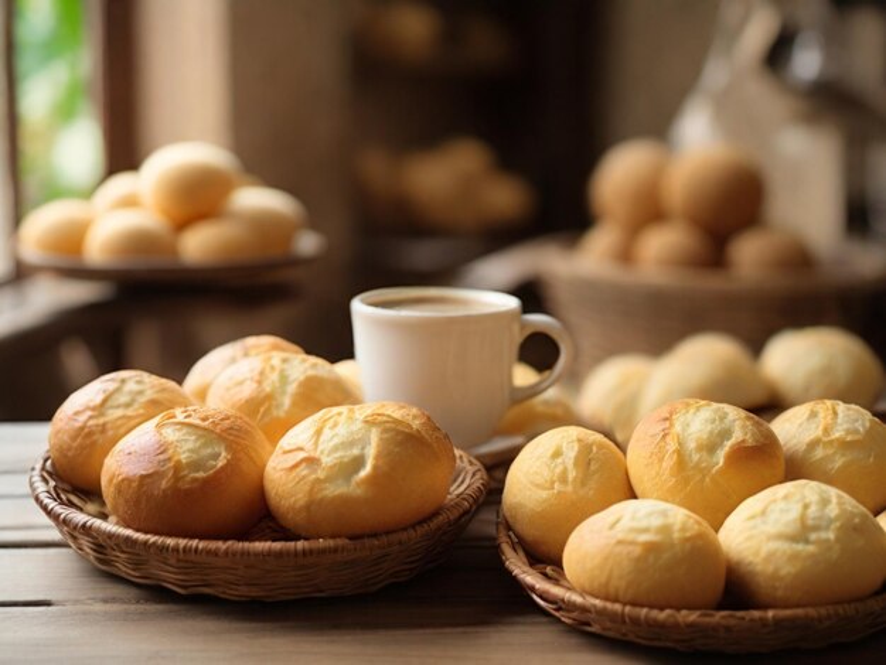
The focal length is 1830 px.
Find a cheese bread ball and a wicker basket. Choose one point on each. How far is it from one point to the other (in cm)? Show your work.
Cheese bread ball: at (360, 471), depth ≈ 70.1 cm
Wicker basket: at (259, 549), depth ≈ 68.1 cm
Gap in the image plane ≈ 4.6 cm
Depth gap = 70.1 - 68.1 = 2.0 cm
Distance = sqrt(gap in the image plane^2 + depth gap^2) = sqrt(4.6^2 + 2.0^2) = 5.0 cm
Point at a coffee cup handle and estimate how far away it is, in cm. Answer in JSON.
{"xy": [561, 360], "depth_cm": 89.0}
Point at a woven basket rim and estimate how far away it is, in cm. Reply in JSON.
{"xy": [262, 546], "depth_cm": 68.1}
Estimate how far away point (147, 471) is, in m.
0.702
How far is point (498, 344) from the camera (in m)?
0.843
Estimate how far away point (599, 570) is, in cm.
65.7
